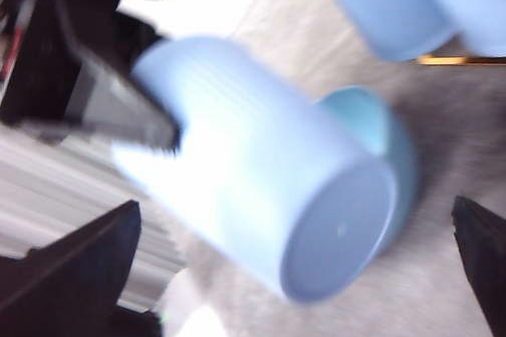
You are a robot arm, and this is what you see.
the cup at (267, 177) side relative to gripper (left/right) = left
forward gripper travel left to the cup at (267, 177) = 21 mm
